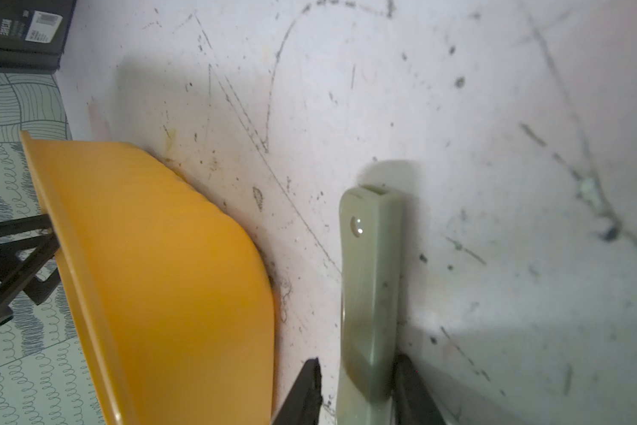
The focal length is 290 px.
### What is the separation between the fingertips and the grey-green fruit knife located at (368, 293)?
About 31 mm straight-line.

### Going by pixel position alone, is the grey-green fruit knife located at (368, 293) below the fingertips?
No.

